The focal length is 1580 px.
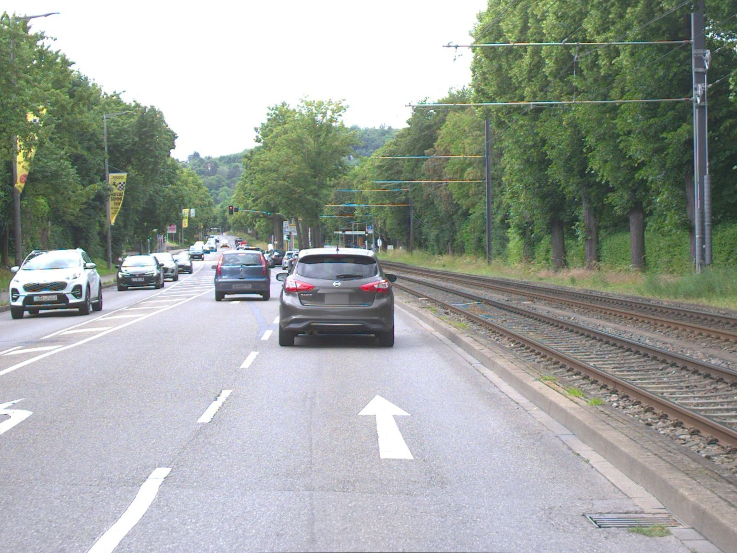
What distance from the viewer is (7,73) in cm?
5043

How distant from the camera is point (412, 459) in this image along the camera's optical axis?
454 inches

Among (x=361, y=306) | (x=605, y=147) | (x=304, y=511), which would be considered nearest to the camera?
(x=304, y=511)

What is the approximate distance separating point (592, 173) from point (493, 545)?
193 feet

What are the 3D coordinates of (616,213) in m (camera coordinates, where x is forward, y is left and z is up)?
(66.55, -10.46, 2.64)

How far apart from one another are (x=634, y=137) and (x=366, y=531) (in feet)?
166

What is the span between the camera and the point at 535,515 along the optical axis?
356 inches

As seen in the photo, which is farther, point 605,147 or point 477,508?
point 605,147

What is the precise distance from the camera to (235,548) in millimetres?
8019

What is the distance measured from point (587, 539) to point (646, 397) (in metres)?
8.55

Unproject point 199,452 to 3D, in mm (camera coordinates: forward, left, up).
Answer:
(11784, 1264, -1308)

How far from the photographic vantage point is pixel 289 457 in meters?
11.6

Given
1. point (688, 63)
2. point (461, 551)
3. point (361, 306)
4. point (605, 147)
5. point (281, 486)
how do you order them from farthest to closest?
point (605, 147) → point (688, 63) → point (361, 306) → point (281, 486) → point (461, 551)

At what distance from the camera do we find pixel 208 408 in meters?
15.1

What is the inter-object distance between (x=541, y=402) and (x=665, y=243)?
42.9m

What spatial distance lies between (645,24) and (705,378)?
31.6 m

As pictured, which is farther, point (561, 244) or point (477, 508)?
point (561, 244)

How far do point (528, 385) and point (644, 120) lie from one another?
3495 cm

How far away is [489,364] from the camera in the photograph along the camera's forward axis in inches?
815

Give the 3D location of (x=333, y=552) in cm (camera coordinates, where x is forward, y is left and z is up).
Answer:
(792, 18, -137)

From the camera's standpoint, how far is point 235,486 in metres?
10.1

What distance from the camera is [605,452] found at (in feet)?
38.9
